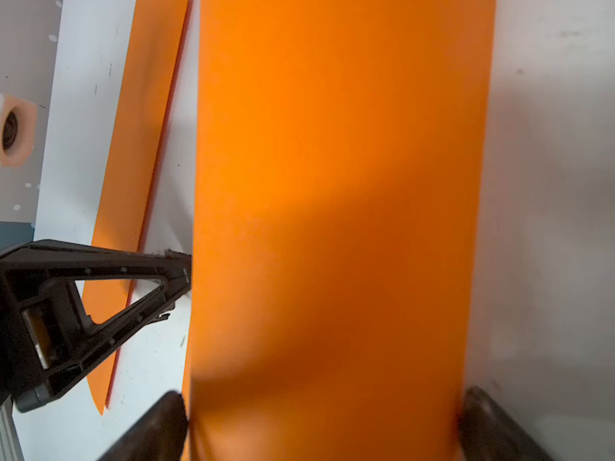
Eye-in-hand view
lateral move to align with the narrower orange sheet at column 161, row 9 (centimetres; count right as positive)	-11.7
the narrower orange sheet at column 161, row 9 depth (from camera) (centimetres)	24.6
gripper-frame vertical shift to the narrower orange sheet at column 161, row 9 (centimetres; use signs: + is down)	-10.1
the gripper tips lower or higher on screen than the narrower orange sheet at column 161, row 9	lower
